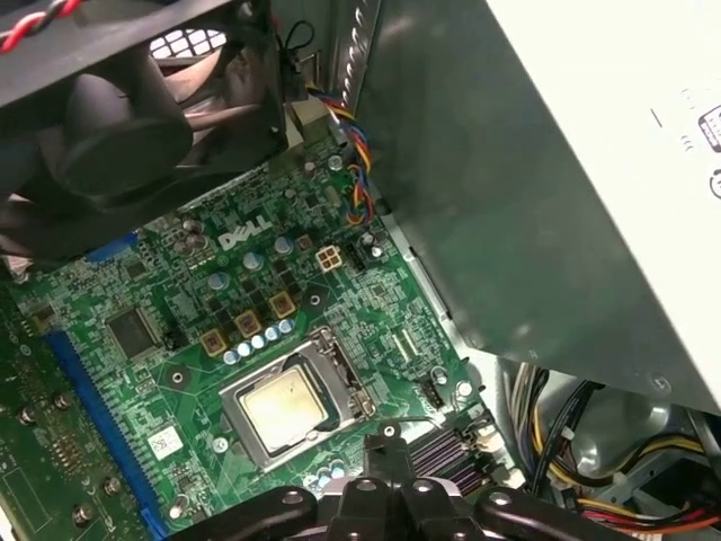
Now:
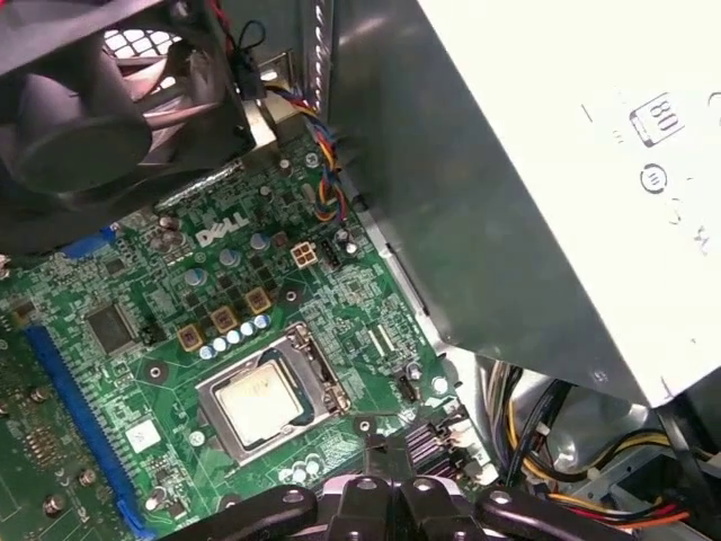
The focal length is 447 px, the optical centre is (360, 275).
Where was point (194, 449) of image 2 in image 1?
[217, 455]
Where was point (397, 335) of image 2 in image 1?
[421, 339]
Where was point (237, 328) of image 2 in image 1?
[261, 333]
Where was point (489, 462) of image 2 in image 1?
[514, 467]
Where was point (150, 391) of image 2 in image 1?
[172, 397]
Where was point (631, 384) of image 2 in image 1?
[702, 392]
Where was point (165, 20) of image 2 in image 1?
[225, 21]
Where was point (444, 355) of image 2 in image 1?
[467, 359]
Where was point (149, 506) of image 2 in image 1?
[173, 514]
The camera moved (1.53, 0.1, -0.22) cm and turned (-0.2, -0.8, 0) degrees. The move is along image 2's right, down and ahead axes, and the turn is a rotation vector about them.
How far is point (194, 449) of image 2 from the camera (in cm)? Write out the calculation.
Match in image 1: (217, 455)
Lens distortion: small
With the camera's turn undone = (217, 455) rotated by (0.2, 0.8, 0) degrees = (224, 452)
Parallax in x = 224 − 194 = 30 px
Pixels from centre = 224 − 360 = -136 px
Depth = (focal length × move right − pixels from centre × move ahead) ÷ parallax = (447 × 1.53 − (-136) × (-0.22)) ÷ 30 = (683.91 − 29.92) ÷ 30 = 653.99 ÷ 30 = 21.8 cm
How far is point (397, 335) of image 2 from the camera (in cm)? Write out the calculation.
Match in image 1: (421, 339)
Lens distortion: small
With the camera's turn undone = (421, 339) rotated by (0.2, 0.8, 0) degrees = (427, 338)
Parallax in x = 427 − 397 = 30 px
Pixels from centre = 427 − 360 = 67 px
Depth = (focal length × move right − pixels from centre × move ahead) ÷ parallax = (447 × 1.53 − 67 × (-0.22)) ÷ 30 = (683.91 − (-14.74)) ÷ 30 = 698.65 ÷ 30 = 23.3 cm
